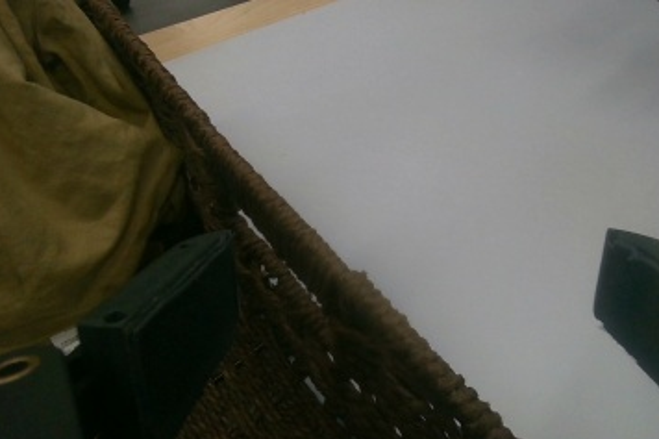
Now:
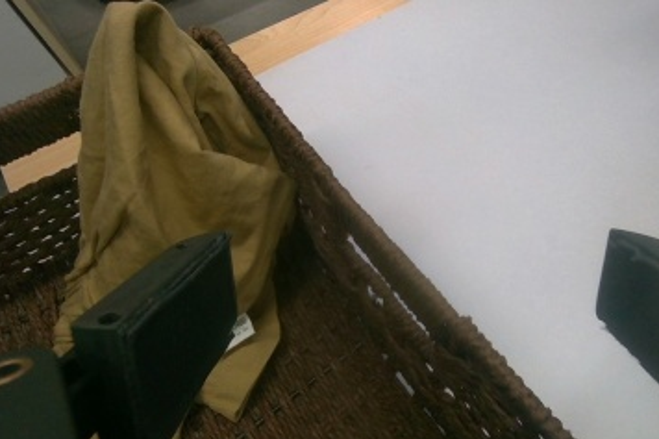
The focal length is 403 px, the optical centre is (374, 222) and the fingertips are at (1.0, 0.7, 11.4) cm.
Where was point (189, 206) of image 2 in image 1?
[17, 161]
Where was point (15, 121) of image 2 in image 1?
out of view
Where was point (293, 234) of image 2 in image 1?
[184, 218]
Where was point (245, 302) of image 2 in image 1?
[106, 292]
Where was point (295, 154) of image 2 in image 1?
[175, 112]
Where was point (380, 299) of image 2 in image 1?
[274, 279]
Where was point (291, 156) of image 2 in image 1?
[172, 117]
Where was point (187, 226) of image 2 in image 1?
[16, 188]
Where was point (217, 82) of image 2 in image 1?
[66, 14]
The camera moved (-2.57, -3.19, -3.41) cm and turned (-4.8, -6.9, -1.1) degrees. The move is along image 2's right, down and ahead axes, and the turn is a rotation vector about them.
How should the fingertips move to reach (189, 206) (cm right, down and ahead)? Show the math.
Match in image 1: (17, 161)
Lens distortion: small
Corrected for the turn = (17, 161) rotated by (4.8, 6.9, 1.1) degrees = (92, 127)
Parallax in x = 92 - 189 = -97 px
Pixels from centre = 92 - 374 = -282 px
Depth = (focal length * move right - pixels from centre * move ahead) / parallax = (403 * (-2.57) - (-282) * (-3.41)) / (-97) = (-1035.71 - 961.62) / (-97) = -1997.33 / (-97) = 20.6 cm
Right of the camera = (x - centre x) * depth / focal length = (189 - 374) * 20.6 / 403 = -9.5 cm
Down from the camera = (y - centre y) * depth / focal length = (206 - 222) * 20.6 / 403 = -0.8 cm
From the fingertips = (right, down, depth) - fingertips = (-9.5, -0.8, 20.6) - (1.0, 0.7, 11.4) = (-10.5, -1.5, 9.2) cm
Would the fingertips close on that exact spot? no
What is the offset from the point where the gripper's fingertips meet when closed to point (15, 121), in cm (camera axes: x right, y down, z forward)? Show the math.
Match in image 1: out of view, so can't triangulate
Estimated depth ~ 21.4 cm
Right of the camera ~ -19.3 cm
Down from the camera ~ -5.4 cm
From the fingertips = (right, down, depth) - fingertips = (-19.3, -5.4, 21.4) - (1.0, 0.7, 11.4) = (-20.3, -6.1, 10.0) cm
Would the fingertips close on that exact spot? no
